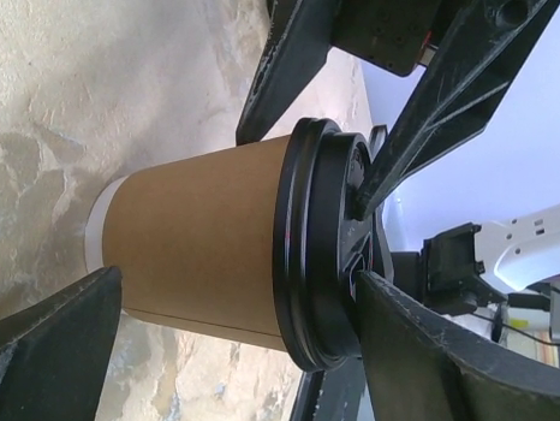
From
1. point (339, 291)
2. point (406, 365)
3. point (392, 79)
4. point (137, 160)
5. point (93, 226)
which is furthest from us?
point (392, 79)

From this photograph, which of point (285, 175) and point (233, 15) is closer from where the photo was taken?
point (285, 175)

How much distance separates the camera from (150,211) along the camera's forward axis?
163 mm

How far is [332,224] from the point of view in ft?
0.45

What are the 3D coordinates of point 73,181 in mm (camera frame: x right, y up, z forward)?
(-79, 11, 176)

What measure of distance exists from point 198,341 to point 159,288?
9.9 centimetres

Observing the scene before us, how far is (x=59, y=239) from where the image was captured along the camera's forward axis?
168 millimetres

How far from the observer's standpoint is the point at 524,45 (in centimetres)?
16.5

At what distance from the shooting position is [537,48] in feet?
2.10

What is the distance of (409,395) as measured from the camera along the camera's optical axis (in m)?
0.10

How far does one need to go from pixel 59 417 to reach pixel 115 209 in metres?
0.09

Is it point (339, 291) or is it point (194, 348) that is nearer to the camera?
point (339, 291)

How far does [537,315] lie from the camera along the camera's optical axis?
951 millimetres

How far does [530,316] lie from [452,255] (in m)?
0.57

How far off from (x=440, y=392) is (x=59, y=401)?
0.258 feet

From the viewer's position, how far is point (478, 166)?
2.546 feet

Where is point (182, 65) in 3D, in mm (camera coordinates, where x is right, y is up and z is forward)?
(-52, 77, 246)

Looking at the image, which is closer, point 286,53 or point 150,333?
point 286,53

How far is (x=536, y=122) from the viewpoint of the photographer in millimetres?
706

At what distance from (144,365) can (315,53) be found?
0.16 metres

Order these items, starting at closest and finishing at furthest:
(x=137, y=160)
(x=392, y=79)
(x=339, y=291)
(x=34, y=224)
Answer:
(x=339, y=291)
(x=34, y=224)
(x=137, y=160)
(x=392, y=79)

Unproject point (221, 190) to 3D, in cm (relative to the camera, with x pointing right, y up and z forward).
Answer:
(-1.9, 0.6, 15.0)

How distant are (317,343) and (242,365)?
0.17 metres
